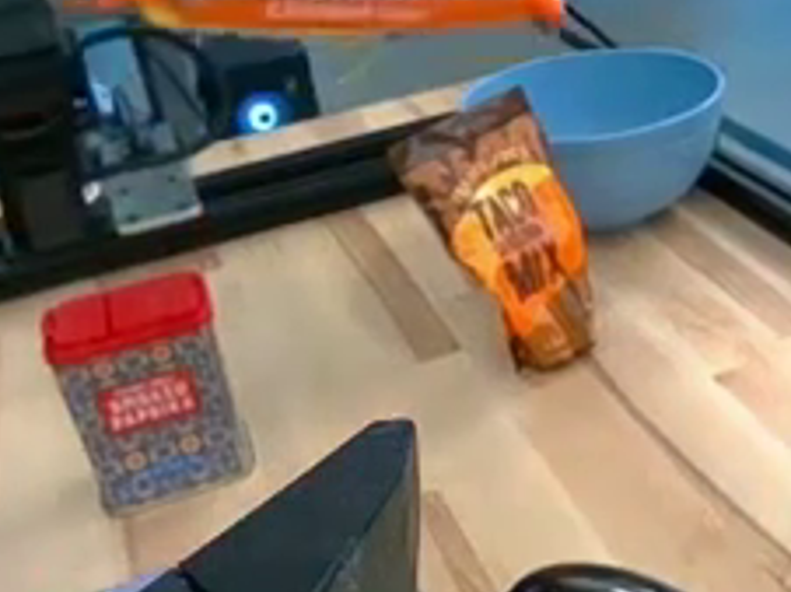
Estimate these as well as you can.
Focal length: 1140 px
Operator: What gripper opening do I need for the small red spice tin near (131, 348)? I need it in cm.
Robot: 5.9cm
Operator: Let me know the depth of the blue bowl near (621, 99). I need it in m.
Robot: 0.702m
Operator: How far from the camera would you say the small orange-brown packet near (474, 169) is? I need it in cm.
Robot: 50.9cm
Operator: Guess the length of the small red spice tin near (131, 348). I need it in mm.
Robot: 86mm
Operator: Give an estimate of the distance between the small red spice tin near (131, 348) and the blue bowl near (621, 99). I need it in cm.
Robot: 36.2cm
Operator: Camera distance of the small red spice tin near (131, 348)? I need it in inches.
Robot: 17.5in
